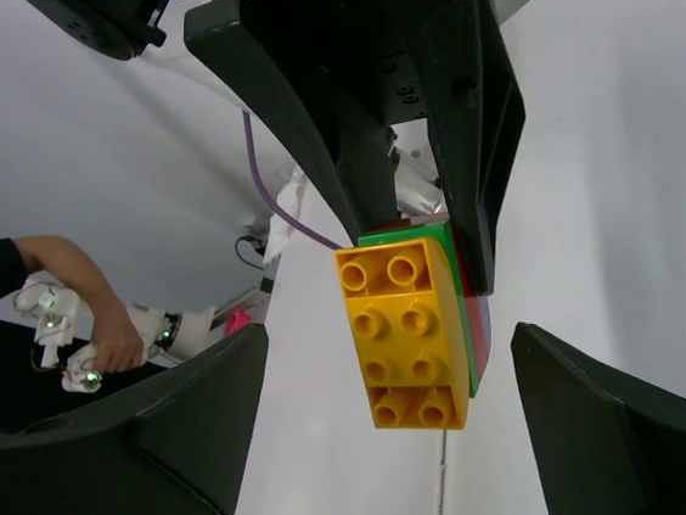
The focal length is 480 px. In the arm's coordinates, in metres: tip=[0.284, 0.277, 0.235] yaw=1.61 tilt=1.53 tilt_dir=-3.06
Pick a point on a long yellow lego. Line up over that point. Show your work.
Long yellow lego: pixel (398, 284)
Where the gripper would land: (389, 336)
Offset right in the image ≈ 0.014 m
Offset up in the image ≈ 0.008 m
Image right, in the arm's axes = (cos(yaw), sin(yaw)) = (cos(1.61), sin(1.61)) = (-0.039, 0.999)
Image up, in the arm's axes = (-sin(yaw), cos(yaw)) = (-0.999, -0.039)
Move = offset right * image right + offset up * image up = 0.014 * (-0.039, 0.999) + 0.008 * (-0.999, -0.039) = (-0.009, 0.014) m
New position = tip + move = (0.284, 0.277) + (-0.009, 0.014) = (0.275, 0.291) m
Length of the move = sqrt((-0.009)^2 + 0.014^2) = 0.017 m
Lined up already (within 0.02 m)? 0.017 < 0.02, so yes
